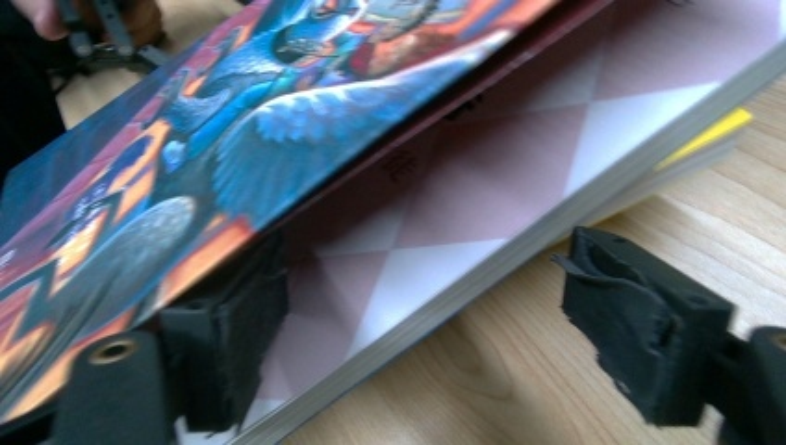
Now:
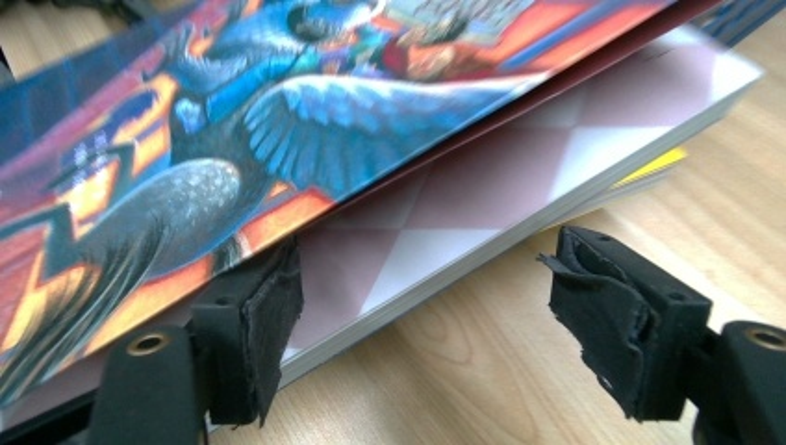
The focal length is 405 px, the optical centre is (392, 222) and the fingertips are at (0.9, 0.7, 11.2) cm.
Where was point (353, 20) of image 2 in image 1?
[331, 32]
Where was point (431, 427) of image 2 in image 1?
out of view
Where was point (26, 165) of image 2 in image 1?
[38, 226]
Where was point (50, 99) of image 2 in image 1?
[68, 159]
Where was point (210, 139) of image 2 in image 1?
[184, 177]
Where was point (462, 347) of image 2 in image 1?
[501, 378]
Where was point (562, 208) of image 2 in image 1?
[589, 203]
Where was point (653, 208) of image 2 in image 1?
[727, 188]
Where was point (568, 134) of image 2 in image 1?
[584, 111]
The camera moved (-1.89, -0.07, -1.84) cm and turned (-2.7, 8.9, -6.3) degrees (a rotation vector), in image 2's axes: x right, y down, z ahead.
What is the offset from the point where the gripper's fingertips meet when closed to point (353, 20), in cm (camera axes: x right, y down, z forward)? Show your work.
Match in image 1: (331, 32)
Lens distortion: small
Without the rotation = (331, 32) rotated by (2.7, -8.9, 6.3) degrees = (286, -8)
Shift in x = 286 − 353 = -67 px
Pixels from centre = 286 − 392 = -106 px
Depth = (focal length × move right − pixels from centre × move ahead) ÷ shift = (405 × (-1.89) − (-106) × (-1.84)) ÷ (-67) = (-765.45 − 195.04) ÷ (-67) = -960.49 ÷ (-67) = 14.3 cm
Right of the camera = (x − centre x) × depth ÷ focal length = (353 − 392) × 14.3 ÷ 405 = -1.4 cm
Down from the camera = (y − centre y) × depth ÷ focal length = (20 − 222) × 14.3 ÷ 405 = -7.1 cm
Offset = (right, down, depth) − fingertips = (-1.4, -7.1, 14.3) − (0.9, 0.7, 11.2) = (-2.3, -7.8, 3.1) cm
Would the fingertips close on that exact spot? no
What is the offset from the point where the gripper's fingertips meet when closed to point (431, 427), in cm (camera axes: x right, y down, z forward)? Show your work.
Match in image 1: out of view, so can't triangulate
Depth by eye ≈ 15.6 cm
Right of the camera = (x − centre x) × depth ÷ focal length = (431 − 392) × 15.6 ÷ 405 = 1.5 cm
Down from the camera = (y − centre y) × depth ÷ focal length = (427 − 222) × 15.6 ÷ 405 = 7.9 cm
Offset = (right, down, depth) − fingertips = (1.5, 7.9, 15.6) − (0.9, 0.7, 11.2) = (0.6, 7.2, 4.4) cm
Would the fingertips close on that exact spot? no
